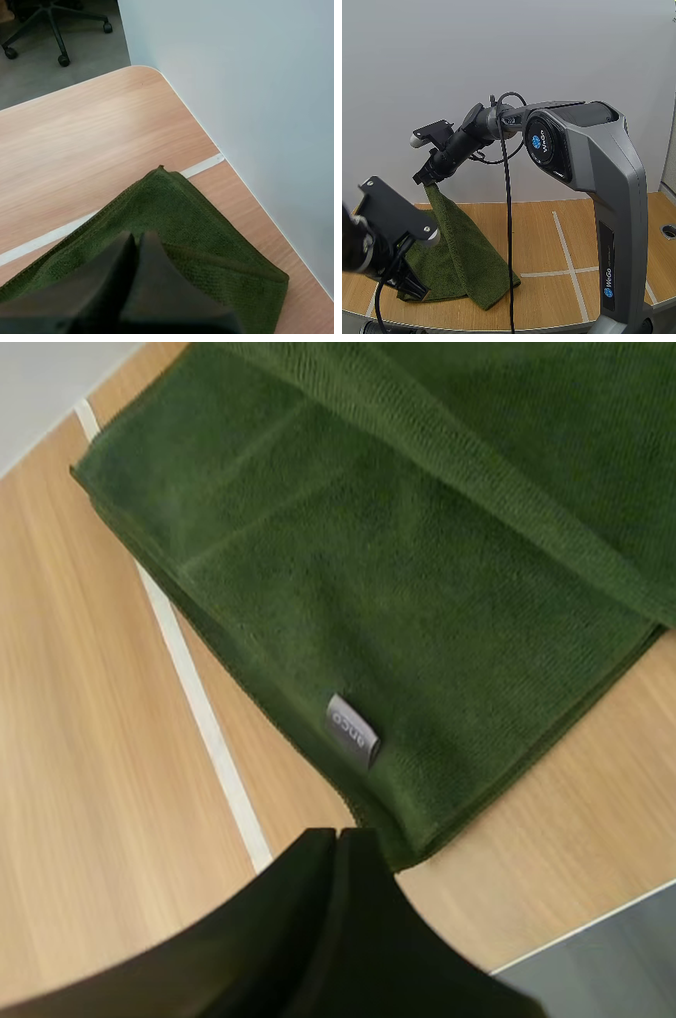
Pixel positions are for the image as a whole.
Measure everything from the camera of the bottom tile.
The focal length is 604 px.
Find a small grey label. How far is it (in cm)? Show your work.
Position in the image: (354, 730)
Opposite edges: (326, 710), (375, 759)
Apparent span = √((375 − 326)² + (759 − 710)²) = 69 px
True span ≈ 3.5 cm
Distance from the camera = focal length × true span / apparent span = 604 × 3.5 / 69 = 30.6 cm
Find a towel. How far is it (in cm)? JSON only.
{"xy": [440, 565], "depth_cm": 28.6}
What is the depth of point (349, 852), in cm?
10.6
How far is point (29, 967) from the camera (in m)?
0.350
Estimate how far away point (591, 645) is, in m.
0.257
